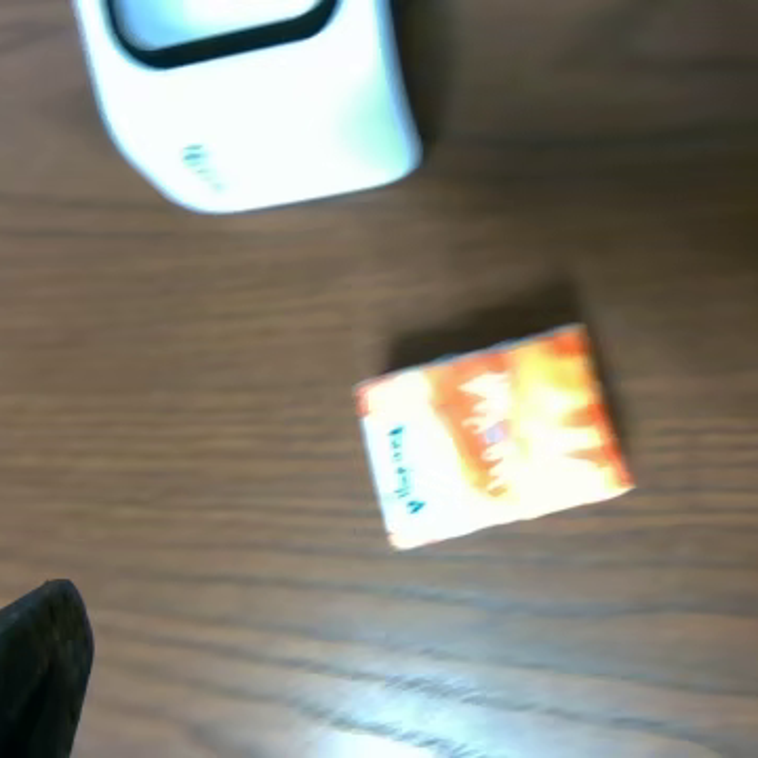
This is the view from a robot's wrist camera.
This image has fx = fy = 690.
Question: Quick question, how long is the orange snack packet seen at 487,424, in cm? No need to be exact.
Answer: 7 cm

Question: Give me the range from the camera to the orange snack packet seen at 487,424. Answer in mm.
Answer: 207 mm

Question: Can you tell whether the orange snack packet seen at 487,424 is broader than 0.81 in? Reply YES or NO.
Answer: YES

